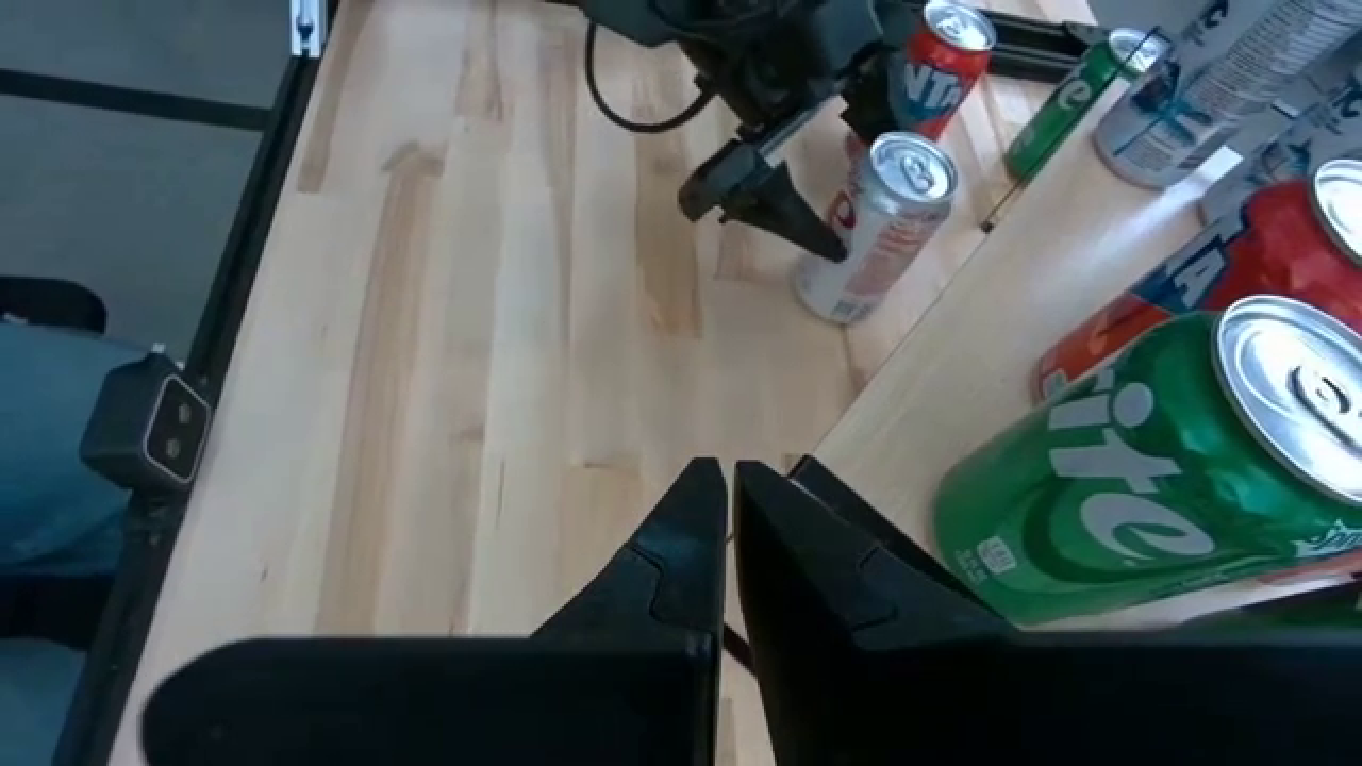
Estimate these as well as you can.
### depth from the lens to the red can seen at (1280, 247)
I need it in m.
0.199 metres

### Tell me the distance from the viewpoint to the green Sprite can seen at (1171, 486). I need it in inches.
6.4 inches

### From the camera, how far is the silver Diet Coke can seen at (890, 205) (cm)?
38.4 centimetres

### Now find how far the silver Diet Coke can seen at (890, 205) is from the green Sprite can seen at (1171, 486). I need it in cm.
25.1 centimetres

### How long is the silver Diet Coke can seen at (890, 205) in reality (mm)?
123 millimetres

